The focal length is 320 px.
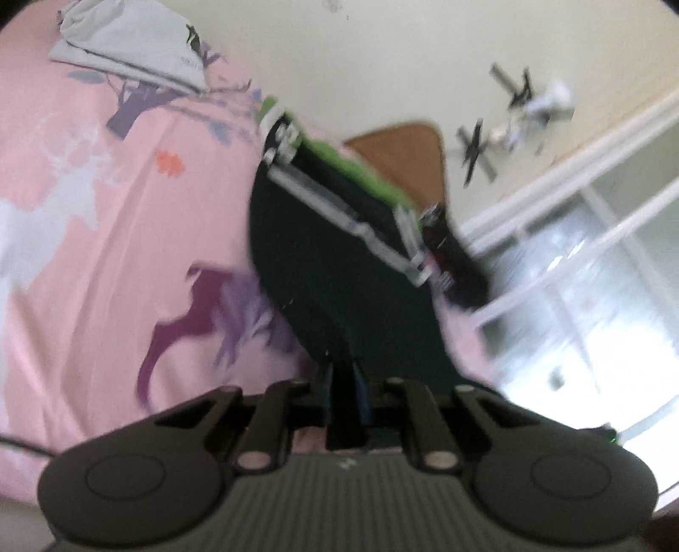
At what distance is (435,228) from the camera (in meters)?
0.664

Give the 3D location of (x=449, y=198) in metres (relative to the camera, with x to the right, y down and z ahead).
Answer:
(0.289, -0.261, 0.836)

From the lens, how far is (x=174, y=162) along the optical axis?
22.1cm

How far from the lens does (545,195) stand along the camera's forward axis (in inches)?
31.72

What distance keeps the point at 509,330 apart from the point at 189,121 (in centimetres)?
84.6

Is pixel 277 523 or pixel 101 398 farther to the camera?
pixel 101 398

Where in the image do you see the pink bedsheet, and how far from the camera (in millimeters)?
(106,254), 143 millimeters

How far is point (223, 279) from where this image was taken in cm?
21.4

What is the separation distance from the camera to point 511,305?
0.782 metres

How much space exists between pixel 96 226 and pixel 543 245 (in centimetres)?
98.8

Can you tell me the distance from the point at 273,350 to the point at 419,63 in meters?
0.593

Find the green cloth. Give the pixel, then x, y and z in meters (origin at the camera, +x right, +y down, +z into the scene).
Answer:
(360, 173), at (0.022, -0.203, 0.526)

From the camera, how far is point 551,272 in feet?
2.370

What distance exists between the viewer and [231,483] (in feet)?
0.163

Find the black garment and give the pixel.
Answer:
(340, 263)

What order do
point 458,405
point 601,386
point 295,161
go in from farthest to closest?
point 601,386, point 295,161, point 458,405

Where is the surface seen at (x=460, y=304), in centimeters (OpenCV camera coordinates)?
(23.9, 3.1, 63.8)

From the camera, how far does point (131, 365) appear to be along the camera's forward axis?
132mm

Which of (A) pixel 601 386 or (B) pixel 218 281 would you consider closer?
(B) pixel 218 281

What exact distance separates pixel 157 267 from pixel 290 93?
49.2 centimetres
